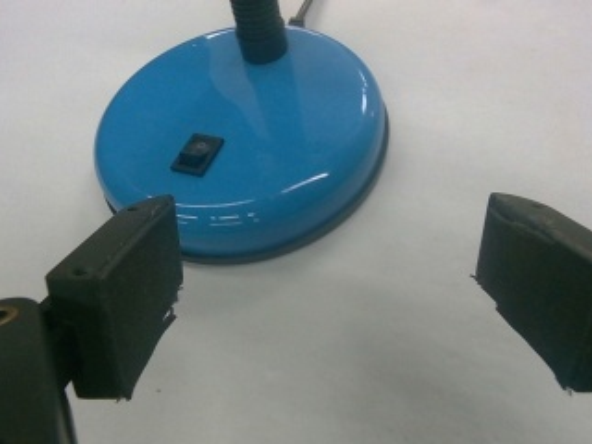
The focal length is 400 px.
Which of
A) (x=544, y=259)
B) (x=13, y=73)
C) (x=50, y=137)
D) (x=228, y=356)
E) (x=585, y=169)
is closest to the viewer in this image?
(x=544, y=259)

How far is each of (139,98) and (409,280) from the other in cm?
15.1

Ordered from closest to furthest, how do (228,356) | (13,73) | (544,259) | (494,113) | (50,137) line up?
(544,259) < (228,356) < (494,113) < (50,137) < (13,73)

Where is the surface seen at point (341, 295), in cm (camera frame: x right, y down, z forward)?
(1.8, 2.8, 15.5)

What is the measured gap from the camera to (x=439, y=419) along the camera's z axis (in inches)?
5.03

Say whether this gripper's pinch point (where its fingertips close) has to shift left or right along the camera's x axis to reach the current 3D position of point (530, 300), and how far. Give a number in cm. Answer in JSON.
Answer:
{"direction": "right", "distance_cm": 3.8}

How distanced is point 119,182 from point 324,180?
0.286 feet

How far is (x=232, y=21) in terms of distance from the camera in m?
0.274

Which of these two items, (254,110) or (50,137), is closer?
(254,110)

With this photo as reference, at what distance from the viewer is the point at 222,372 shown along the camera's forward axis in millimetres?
145

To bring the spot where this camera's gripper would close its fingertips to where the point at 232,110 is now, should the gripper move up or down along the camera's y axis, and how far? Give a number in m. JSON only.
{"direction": "up", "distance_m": 0.057}

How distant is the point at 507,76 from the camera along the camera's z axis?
211 mm

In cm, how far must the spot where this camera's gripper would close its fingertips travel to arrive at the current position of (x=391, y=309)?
5.2

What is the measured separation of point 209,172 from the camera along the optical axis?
16.5 centimetres

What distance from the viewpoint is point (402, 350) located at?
0.463ft

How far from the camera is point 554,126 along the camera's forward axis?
188 millimetres

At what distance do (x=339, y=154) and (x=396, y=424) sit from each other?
101 mm

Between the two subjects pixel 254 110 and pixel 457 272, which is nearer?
pixel 457 272

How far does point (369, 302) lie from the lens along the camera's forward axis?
15.2 cm

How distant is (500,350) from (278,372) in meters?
0.077

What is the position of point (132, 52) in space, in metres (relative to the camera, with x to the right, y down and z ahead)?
(-0.109, -0.113, 0.267)

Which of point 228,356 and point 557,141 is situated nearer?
point 228,356

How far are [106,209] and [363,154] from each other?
124 millimetres

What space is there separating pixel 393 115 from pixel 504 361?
0.126 meters

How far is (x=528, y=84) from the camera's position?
20.6 cm

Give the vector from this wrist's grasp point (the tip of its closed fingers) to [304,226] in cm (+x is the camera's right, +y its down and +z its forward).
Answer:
(-0.7, -0.5, 5.0)

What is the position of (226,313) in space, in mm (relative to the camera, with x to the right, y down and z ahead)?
(-27, 36, 157)
